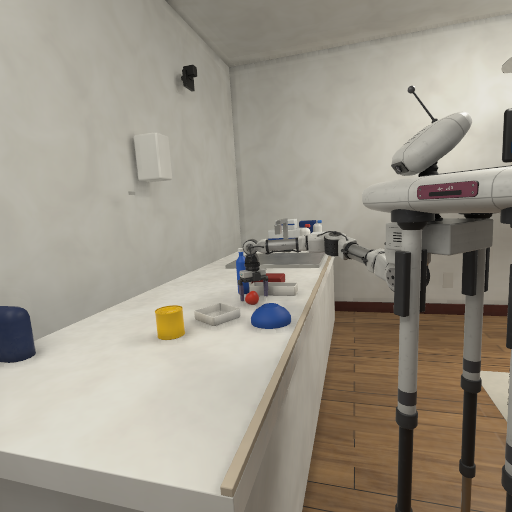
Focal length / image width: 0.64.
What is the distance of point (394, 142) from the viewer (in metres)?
3.645

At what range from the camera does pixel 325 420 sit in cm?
206.4

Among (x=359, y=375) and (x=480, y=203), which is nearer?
(x=480, y=203)

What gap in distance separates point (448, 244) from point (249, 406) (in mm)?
619

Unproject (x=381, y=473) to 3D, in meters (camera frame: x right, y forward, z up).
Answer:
(0.616, 1.640, -1.068)

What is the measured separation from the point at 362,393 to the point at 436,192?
1975 mm

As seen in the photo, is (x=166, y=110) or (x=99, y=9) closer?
(x=99, y=9)

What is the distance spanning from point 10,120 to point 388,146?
341.3 centimetres

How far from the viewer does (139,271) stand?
2.293 m

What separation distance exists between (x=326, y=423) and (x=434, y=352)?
1.392 m

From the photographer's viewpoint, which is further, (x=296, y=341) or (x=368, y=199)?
(x=296, y=341)

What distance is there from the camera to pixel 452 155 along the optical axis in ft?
11.520

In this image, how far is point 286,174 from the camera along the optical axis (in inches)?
158.56

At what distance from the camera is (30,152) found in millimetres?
1536

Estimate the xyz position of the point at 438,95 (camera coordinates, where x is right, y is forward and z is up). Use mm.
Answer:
(1891, 3461, 1663)

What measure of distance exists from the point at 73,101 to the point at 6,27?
0.389 meters

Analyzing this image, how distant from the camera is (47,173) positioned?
5.311 ft

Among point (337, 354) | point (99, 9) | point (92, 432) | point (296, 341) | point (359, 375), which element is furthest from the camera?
point (337, 354)

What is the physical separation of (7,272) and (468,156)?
4.013m

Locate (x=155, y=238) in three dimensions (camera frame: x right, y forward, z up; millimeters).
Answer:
(-747, 2482, 130)

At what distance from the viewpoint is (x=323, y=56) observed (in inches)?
145.95

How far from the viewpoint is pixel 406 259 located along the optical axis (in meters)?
0.842

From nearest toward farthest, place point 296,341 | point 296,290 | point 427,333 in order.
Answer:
point 296,341
point 296,290
point 427,333
